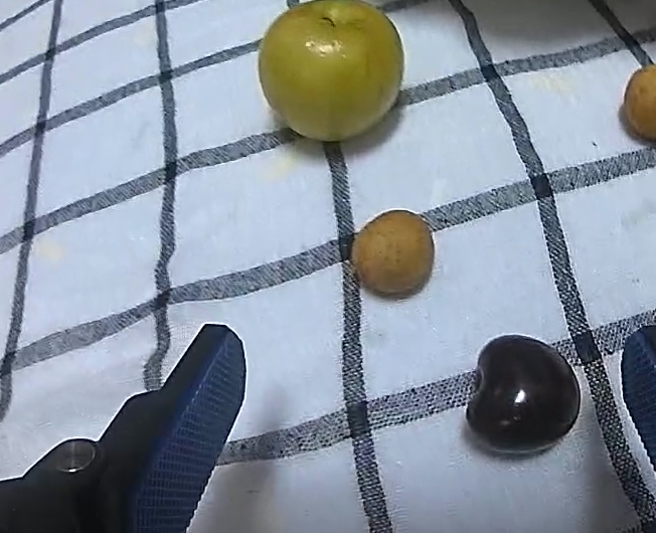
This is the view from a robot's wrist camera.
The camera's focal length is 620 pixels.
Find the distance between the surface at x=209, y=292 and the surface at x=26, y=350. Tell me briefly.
distance from the surface at x=209, y=292 to the surface at x=26, y=350 is roughly 7.0 cm
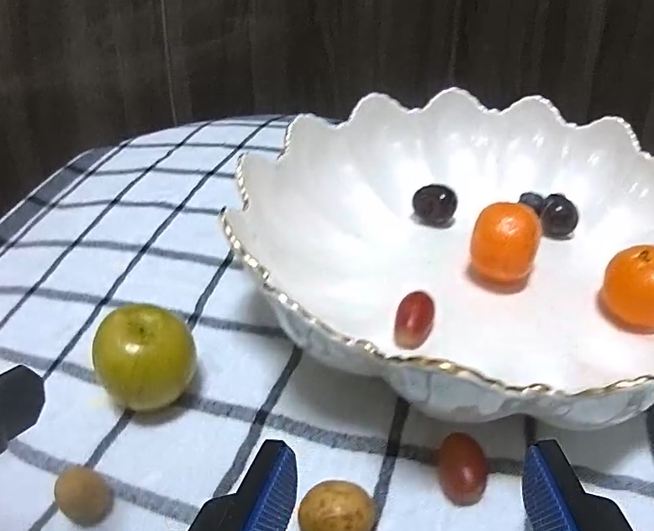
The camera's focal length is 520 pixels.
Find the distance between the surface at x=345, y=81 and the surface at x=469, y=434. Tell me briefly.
distance from the surface at x=345, y=81 to the surface at x=469, y=434 is roughly 61.3 cm
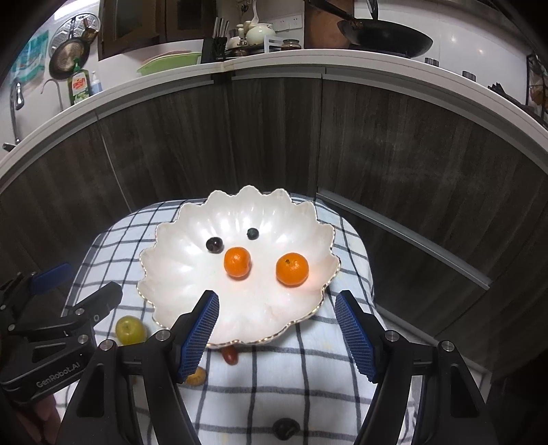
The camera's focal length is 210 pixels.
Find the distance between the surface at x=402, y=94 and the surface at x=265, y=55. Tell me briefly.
distance from the surface at x=402, y=94 to the surface at x=265, y=55 is roughly 36.2 cm
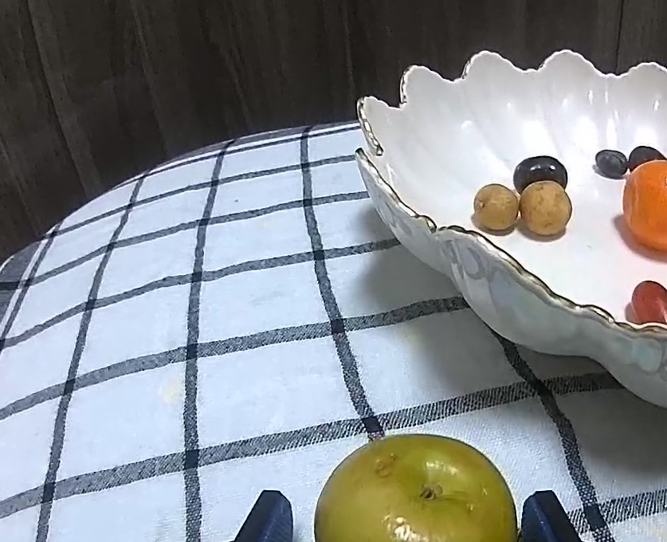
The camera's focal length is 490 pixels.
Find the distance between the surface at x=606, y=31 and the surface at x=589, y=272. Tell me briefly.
distance from the surface at x=606, y=31 to the surface at x=589, y=272 is roughly 42.4 cm
